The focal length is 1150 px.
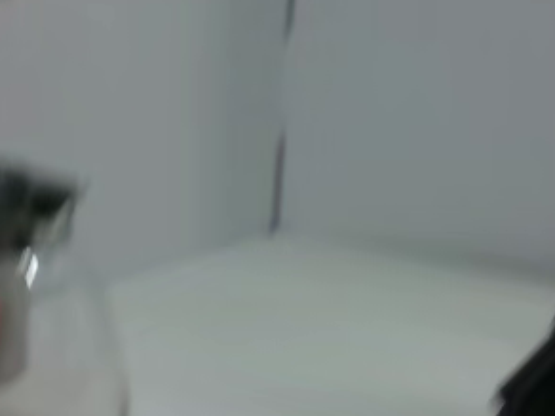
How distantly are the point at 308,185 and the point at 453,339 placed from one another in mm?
276

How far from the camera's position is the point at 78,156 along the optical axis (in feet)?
2.293

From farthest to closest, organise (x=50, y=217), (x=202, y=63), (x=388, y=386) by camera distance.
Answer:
(x=202, y=63)
(x=388, y=386)
(x=50, y=217)

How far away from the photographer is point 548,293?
0.802m

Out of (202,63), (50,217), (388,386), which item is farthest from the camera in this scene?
(202,63)

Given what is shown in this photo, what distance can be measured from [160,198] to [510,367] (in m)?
0.273

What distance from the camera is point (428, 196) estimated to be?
2.909 ft

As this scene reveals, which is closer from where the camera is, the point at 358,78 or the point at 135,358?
the point at 135,358

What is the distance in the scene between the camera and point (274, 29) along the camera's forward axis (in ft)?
2.951

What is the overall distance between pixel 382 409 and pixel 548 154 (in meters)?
0.352

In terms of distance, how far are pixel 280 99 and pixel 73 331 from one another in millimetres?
525

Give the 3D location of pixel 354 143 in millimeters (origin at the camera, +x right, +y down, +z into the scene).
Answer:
(60, -50, 907)

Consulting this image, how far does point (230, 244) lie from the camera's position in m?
0.879

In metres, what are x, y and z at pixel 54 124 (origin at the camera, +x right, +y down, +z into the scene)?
(-0.131, -0.049, 0.675)

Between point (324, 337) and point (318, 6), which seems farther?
point (318, 6)

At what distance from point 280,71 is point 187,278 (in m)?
0.223

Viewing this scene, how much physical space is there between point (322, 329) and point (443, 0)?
0.311 m

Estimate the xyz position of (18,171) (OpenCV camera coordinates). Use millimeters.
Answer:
(-96, -13, 422)

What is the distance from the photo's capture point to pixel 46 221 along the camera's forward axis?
40.1 centimetres

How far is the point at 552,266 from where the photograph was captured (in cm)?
85.4

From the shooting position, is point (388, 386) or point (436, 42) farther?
point (436, 42)

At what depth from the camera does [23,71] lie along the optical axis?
0.645 m

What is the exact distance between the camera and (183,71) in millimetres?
792
